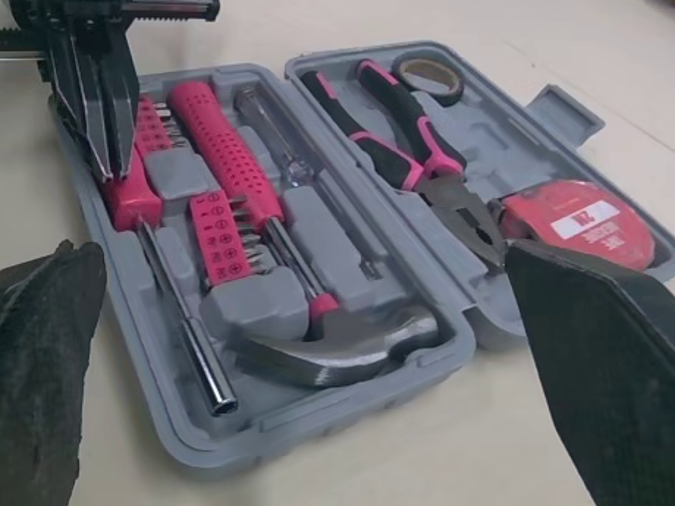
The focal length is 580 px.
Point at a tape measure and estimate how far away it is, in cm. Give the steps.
Location: (575, 216)
Edges: (504, 198), (652, 236)
Span in the image = √((652 − 504)² + (236 − 198)²) = 153 px
Actual span ≈ 7.0 cm
Depth = focal length × actual span ÷ span in the image = 580 × 7.0 ÷ 153 = 26.5 cm
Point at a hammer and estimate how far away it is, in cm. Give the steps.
Location: (357, 348)
Edges: (330, 312), (349, 383)
Span in the image = √((349 − 330)² + (383 − 312)²) = 73 px
Actual span ≈ 2.7 cm
Depth = focal length × actual span ÷ span in the image = 580 × 2.7 ÷ 73 = 21.5 cm
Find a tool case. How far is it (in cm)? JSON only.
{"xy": [373, 241], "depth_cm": 24.8}
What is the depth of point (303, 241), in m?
0.243
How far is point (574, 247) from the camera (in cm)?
25.7
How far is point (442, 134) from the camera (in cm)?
31.6
